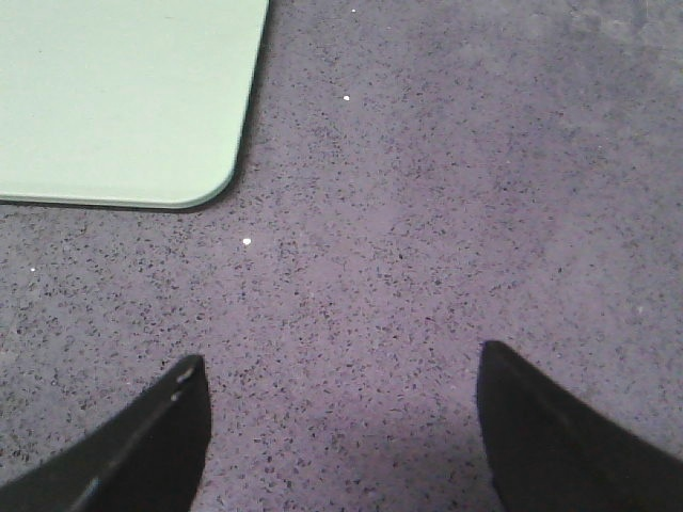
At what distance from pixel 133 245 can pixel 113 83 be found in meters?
0.149

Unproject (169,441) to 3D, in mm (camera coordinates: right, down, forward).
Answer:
(-28, 33, 89)

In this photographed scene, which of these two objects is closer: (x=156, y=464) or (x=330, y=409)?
(x=156, y=464)

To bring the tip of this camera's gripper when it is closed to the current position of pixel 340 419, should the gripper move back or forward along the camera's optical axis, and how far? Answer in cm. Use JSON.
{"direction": "forward", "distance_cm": 14.4}

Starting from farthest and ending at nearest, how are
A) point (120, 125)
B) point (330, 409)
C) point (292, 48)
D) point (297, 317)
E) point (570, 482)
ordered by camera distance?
point (292, 48)
point (120, 125)
point (297, 317)
point (330, 409)
point (570, 482)

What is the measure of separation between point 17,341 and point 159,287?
3.00 inches

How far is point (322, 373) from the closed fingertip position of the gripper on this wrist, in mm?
161

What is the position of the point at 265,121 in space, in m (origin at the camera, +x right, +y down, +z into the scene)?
(-0.052, -0.088, 0.377)

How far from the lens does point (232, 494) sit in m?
0.241

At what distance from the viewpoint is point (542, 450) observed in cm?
8.3

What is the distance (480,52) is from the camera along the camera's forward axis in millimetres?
422

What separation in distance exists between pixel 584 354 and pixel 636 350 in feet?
0.094

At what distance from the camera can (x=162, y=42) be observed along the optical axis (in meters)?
0.421

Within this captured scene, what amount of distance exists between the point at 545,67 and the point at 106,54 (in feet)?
1.120

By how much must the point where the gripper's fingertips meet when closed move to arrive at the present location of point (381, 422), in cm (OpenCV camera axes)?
(1.8, 5.6, 14.3)

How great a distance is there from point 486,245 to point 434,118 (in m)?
0.112

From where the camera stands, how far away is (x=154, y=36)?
42.5cm

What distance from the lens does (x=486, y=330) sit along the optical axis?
28.8 centimetres

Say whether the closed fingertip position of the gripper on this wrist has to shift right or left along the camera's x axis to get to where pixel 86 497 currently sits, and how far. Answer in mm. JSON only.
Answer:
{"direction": "left", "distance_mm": 34}

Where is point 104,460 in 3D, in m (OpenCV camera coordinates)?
(-0.033, 0.030, 0.074)

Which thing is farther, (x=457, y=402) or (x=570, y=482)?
(x=457, y=402)

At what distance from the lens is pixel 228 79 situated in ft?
1.304

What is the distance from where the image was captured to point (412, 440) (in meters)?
0.255

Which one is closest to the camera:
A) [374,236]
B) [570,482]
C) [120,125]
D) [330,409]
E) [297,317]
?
[570,482]

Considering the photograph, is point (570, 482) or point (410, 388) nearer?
point (570, 482)

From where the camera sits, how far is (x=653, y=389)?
27.0cm
